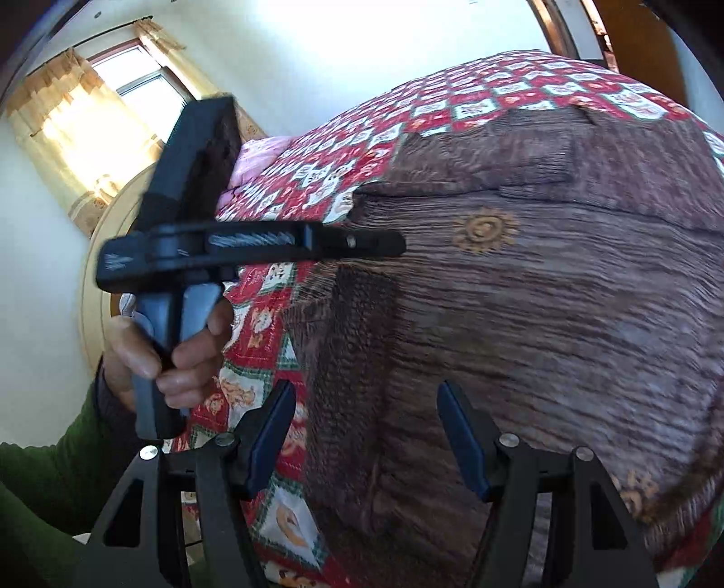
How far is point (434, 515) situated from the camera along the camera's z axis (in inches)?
4.92

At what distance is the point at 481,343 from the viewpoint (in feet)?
0.507

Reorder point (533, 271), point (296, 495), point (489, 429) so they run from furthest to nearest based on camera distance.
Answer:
point (296, 495)
point (533, 271)
point (489, 429)

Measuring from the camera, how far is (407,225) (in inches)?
9.87

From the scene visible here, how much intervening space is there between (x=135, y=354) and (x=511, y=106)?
1.818 feet

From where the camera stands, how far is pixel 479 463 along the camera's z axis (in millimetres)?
63

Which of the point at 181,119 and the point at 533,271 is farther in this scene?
the point at 533,271

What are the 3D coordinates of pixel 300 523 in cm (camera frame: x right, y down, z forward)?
(-5.0, 16.2, 16.4)

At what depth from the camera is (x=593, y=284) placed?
4.88 inches

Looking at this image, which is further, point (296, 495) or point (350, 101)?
point (350, 101)

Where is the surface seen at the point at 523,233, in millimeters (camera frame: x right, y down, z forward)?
(112, -56, 170)

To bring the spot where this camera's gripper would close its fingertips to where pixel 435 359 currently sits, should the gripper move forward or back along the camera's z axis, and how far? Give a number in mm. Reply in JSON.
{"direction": "forward", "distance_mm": 42}

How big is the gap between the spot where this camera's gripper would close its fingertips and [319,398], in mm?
51

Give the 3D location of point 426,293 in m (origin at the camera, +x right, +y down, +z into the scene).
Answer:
(0.043, -0.013, 0.194)

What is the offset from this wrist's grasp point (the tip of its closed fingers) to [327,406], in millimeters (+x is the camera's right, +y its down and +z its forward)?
(-25, 22, 36)

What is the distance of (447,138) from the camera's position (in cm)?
32.2

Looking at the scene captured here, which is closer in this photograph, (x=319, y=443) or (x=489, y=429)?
(x=489, y=429)

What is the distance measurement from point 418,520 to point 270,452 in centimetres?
10.9

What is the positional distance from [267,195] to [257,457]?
81.2cm

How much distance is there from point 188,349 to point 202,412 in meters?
0.233

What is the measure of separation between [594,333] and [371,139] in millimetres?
577

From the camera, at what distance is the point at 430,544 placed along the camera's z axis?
115 mm

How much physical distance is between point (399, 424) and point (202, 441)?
259mm

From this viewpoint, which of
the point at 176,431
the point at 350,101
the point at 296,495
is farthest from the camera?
the point at 350,101

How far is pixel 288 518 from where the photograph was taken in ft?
0.558

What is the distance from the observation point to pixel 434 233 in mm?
225

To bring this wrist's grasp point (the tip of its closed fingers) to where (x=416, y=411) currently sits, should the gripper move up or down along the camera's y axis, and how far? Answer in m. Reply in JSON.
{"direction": "down", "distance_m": 0.026}
